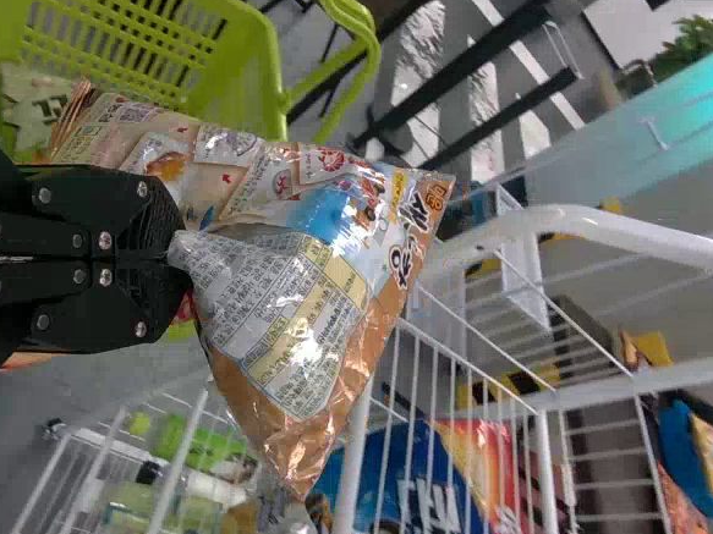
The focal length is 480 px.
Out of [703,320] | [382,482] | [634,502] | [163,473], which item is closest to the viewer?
[382,482]

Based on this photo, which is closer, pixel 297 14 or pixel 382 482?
pixel 382 482

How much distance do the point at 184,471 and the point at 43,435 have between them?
455mm

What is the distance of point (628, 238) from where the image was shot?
0.308m

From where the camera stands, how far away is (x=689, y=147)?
1.760 m

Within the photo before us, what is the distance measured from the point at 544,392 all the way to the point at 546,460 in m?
0.068

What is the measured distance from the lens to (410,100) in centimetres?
212.2

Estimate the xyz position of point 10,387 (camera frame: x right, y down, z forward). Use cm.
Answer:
(-71.0, 24.9, 97.6)

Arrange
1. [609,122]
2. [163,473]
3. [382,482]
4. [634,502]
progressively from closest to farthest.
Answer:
[382,482] < [163,473] < [634,502] < [609,122]

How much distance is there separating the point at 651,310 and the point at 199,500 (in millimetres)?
1407

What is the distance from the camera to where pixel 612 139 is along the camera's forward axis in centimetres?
204.0

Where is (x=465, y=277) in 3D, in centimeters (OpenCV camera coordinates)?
(51.1, 5.1, 228.0)

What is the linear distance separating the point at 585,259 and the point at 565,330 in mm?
814

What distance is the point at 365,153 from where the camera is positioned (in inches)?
87.54

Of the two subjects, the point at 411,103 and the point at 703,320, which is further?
the point at 411,103

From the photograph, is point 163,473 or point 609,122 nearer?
point 163,473

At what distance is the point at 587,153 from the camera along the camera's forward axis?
82.97 inches

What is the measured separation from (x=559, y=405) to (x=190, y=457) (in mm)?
540

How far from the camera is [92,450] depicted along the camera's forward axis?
3.188 feet

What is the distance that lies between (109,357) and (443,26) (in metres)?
3.475

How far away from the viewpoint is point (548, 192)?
85.89 inches

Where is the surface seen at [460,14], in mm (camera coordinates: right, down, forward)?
(882, -2156, 4031)

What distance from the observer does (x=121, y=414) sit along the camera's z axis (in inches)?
28.57
